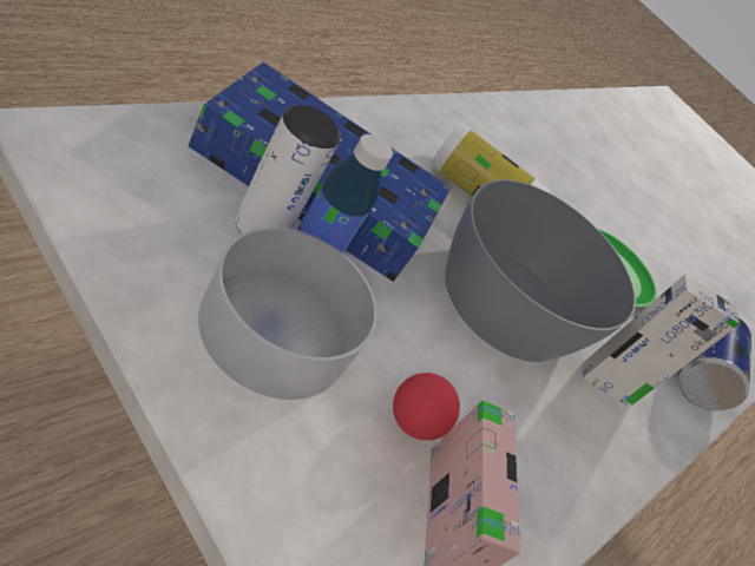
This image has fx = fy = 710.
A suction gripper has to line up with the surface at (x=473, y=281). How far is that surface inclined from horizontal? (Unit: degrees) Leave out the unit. 78
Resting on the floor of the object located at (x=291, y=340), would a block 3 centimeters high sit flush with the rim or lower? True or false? true
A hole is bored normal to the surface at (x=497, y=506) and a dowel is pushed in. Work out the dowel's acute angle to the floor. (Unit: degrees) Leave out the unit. 90
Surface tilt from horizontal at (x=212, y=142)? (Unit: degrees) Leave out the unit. 90
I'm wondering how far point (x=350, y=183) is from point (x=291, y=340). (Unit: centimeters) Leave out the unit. 14
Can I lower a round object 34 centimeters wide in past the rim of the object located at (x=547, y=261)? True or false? false
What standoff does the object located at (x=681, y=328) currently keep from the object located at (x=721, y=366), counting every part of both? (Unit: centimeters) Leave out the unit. 7
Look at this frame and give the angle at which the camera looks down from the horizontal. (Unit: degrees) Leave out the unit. 40
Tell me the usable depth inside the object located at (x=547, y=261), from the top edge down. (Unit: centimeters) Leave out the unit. 9
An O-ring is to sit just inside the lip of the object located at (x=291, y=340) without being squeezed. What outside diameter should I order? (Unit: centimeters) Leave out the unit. 13
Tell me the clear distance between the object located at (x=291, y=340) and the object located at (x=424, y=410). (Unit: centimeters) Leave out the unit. 4
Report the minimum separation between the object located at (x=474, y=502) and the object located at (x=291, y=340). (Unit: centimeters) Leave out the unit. 10
